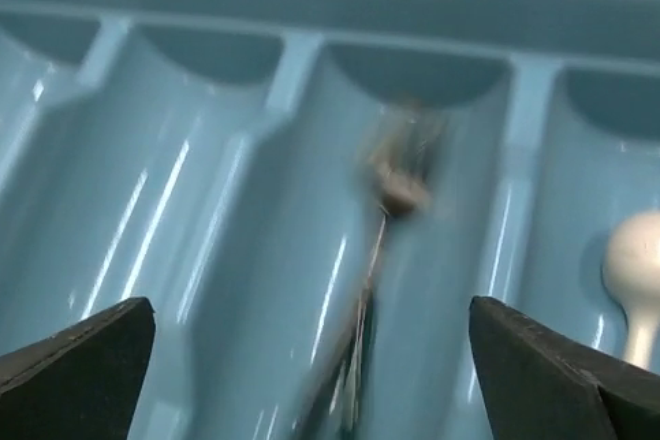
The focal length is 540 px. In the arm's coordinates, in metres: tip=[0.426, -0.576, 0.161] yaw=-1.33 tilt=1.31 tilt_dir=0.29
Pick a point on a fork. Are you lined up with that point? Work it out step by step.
Fork: pixel (368, 325)
Spot straight below the gripper: (362, 384)
Offset right in the image: about 0.004 m
Offset up in the image: about 0.028 m
Image right, in the arm's axes = (cos(yaw), sin(yaw)) = (cos(-1.33), sin(-1.33)) = (0.238, -0.971)
Image up, in the arm's axes = (-sin(yaw), cos(yaw)) = (0.971, 0.238)
Move = offset right * image right + offset up * image up = 0.004 * (0.238, -0.971) + 0.028 * (0.971, 0.238) = (0.028, 0.003) m
Goal = tip + move = (0.426, -0.576) + (0.028, 0.003) = (0.454, -0.573) m
Distance to move = sqrt(0.028^2 + 0.003^2) = 0.028 m
Lined up (within 0.02 m)? 0.028 >= 0.02, so no
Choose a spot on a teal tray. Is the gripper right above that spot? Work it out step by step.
Teal tray: pixel (529, 93)
Spot straight below the gripper: (362, 384)
Offset right in the image: about 0.089 m
Offset up in the image: about 0.121 m
Image right, in the arm's axes = (cos(yaw), sin(yaw)) = (cos(-1.33), sin(-1.33)) = (0.238, -0.971)
Image up, in the arm's axes = (-sin(yaw), cos(yaw)) = (0.971, 0.238)
Move = offset right * image right + offset up * image up = 0.089 * (0.238, -0.971) + 0.121 * (0.971, 0.238) = (0.139, -0.058) m
Goal = tip + move = (0.426, -0.576) + (0.139, -0.058) = (0.565, -0.634) m
Distance to move = sqrt(0.139^2 + (-0.058)^2) = 0.151 m
Lined up (within 0.02 m)? 0.151 >= 0.02, so no
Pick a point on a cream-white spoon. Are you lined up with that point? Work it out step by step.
Cream-white spoon: pixel (659, 257)
Spot straight below the gripper: (362, 384)
Offset right in the image: about 0.134 m
Offset up in the image: about 0.044 m
Image right, in the arm's axes = (cos(yaw), sin(yaw)) = (cos(-1.33), sin(-1.33)) = (0.238, -0.971)
Image up, in the arm's axes = (-sin(yaw), cos(yaw)) = (0.971, 0.238)
Move = offset right * image right + offset up * image up = 0.134 * (0.238, -0.971) + 0.044 * (0.971, 0.238) = (0.075, -0.120) m
Goal = tip + move = (0.426, -0.576) + (0.075, -0.120) = (0.501, -0.696) m
Distance to move = sqrt(0.075^2 + (-0.120)^2) = 0.142 m
Lined up (within 0.02 m)? 0.142 >= 0.02, so no
